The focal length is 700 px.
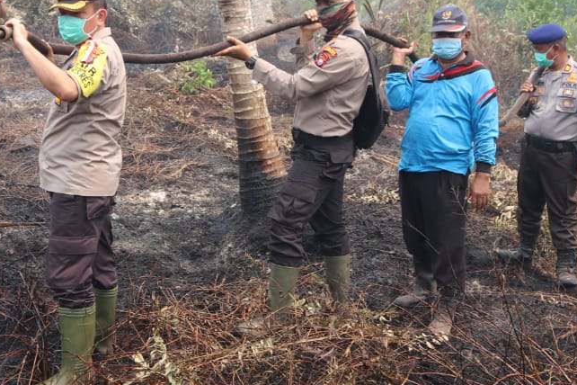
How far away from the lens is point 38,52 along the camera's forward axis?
3033 mm

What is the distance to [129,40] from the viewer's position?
12.7 metres

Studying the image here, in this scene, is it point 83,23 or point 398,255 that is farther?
point 398,255

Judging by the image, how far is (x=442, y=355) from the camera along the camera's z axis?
12.1ft

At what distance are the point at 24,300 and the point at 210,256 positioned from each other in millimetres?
1721

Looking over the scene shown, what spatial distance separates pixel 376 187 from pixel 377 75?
10.0ft

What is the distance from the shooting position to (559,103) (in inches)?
194

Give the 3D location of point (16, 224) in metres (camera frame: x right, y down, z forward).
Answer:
(-2.02, 0.24, 5.08)

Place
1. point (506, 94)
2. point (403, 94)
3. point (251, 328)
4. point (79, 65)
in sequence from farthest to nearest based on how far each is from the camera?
point (506, 94) > point (403, 94) > point (251, 328) > point (79, 65)

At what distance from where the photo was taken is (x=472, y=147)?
4.29 metres

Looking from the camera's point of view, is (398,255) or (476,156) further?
(398,255)

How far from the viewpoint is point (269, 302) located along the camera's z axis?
404cm

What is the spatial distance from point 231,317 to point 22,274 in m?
1.30

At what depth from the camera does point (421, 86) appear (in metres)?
4.29

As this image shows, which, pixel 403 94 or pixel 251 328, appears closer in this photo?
pixel 251 328

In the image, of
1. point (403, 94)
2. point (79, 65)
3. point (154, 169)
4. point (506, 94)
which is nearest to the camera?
point (79, 65)

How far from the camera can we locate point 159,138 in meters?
8.26

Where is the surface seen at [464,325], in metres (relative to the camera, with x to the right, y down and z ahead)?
(1.00, 0.75, 4.20)

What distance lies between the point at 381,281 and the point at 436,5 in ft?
37.3

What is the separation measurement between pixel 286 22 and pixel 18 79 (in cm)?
810

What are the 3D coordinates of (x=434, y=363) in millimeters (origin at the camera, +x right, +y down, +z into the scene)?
(738, 870, 3754)

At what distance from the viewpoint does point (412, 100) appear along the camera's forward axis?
4.34 meters

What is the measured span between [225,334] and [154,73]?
24.3 ft
